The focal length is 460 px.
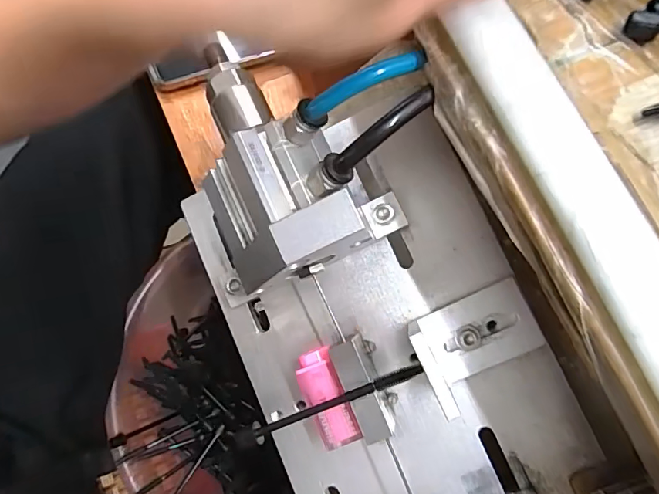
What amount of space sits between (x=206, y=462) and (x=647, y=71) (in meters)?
0.438

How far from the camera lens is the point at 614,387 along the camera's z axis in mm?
161

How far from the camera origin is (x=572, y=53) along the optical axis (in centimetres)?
18.6

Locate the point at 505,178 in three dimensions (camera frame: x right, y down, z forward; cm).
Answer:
(6.6, -2.6, 17.1)

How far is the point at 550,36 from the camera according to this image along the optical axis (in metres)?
0.186

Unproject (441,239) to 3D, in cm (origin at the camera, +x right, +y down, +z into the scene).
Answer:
(6.1, -0.4, 25.0)

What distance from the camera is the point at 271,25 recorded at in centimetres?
13.1

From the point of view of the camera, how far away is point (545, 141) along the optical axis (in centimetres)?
16.3

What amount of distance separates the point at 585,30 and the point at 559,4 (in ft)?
0.050

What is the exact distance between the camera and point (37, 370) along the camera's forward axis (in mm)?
373

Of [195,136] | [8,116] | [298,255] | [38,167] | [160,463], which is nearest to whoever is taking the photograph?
[298,255]

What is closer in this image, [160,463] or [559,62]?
[559,62]

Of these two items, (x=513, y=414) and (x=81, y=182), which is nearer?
(x=513, y=414)

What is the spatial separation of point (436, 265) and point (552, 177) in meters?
0.096

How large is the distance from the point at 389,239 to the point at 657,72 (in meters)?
0.138

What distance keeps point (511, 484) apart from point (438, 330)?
0.086 metres

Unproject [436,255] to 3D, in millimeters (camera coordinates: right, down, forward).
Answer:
(58, 4, 249)

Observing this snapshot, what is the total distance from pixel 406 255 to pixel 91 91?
17.0 centimetres

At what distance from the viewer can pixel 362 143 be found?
0.189m

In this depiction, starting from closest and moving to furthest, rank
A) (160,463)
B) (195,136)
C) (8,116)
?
(8,116)
(195,136)
(160,463)

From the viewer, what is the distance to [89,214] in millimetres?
431

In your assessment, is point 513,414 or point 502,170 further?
point 513,414

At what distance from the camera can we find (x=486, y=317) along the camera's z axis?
0.775 ft
